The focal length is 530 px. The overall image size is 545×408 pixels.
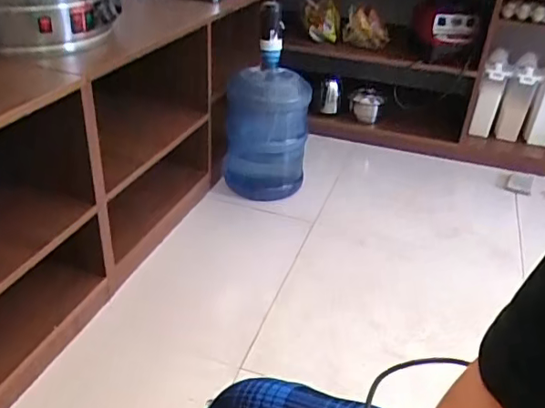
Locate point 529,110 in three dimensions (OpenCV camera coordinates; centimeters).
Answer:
(95.3, -34.7, 196.2)

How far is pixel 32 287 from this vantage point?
3.725ft

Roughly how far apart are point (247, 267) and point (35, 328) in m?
0.680

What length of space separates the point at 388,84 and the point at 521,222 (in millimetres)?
723

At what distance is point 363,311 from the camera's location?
52.32 inches

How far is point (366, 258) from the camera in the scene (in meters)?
1.405

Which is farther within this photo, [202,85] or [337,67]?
[337,67]

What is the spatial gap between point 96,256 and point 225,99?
2.073 ft

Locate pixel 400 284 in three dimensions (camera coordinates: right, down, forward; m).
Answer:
(0.341, 0.215, 1.408)

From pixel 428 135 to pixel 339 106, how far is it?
39.6 cm

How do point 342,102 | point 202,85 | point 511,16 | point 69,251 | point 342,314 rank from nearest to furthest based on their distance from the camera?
point 69,251
point 342,314
point 202,85
point 511,16
point 342,102

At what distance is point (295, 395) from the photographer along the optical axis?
465 mm

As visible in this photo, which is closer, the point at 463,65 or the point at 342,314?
the point at 342,314

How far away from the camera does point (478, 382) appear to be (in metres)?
0.294

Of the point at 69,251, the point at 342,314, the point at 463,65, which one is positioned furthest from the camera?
the point at 463,65

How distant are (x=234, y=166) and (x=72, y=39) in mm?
695

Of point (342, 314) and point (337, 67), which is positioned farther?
point (337, 67)

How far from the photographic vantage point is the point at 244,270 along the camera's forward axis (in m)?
1.688

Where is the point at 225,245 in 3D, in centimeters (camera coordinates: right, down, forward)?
(-14.3, 12.7, 161.3)

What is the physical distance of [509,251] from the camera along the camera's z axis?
156.9 centimetres

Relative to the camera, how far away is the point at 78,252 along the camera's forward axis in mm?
1136

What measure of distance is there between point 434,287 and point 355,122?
0.900 m

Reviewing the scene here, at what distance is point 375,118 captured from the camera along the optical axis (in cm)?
212.8
